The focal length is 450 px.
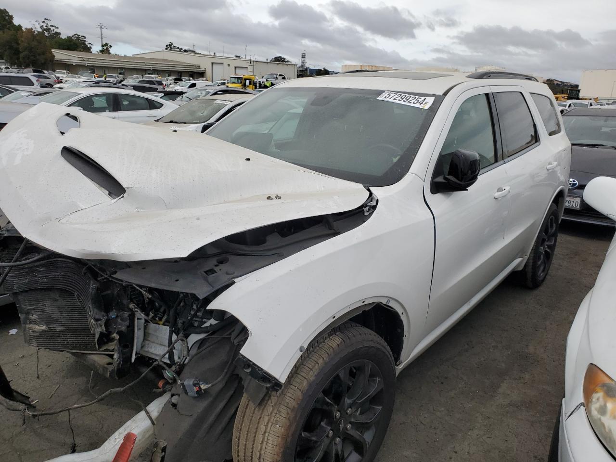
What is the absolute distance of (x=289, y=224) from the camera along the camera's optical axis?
1966 mm

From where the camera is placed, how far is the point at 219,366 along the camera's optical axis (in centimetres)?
172

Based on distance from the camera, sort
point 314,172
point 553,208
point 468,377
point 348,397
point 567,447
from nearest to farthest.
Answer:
point 567,447
point 348,397
point 314,172
point 468,377
point 553,208

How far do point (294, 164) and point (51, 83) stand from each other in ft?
97.8

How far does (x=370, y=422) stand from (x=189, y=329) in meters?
0.97

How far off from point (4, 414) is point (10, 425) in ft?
0.40

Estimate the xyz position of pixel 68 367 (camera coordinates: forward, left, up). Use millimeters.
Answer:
(2932, 1567, -893)

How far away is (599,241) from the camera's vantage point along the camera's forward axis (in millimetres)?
6055

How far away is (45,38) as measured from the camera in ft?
201

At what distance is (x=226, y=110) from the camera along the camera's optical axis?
8773mm

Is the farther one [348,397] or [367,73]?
[367,73]

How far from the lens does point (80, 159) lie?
2205 millimetres

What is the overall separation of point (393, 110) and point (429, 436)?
186 centimetres

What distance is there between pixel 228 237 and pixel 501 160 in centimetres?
206

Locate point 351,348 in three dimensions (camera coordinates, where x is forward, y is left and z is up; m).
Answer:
(1.84, -0.18, -0.48)

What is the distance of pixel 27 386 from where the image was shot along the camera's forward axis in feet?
8.95

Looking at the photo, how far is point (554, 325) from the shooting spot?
3.78 metres

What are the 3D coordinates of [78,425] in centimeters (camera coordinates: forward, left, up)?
(246, 126, -107)

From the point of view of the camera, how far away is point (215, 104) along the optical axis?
29.5 ft

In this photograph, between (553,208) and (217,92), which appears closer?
(553,208)

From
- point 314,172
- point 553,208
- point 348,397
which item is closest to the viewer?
point 348,397

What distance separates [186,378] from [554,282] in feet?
13.9

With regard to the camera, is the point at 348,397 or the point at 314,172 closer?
the point at 348,397
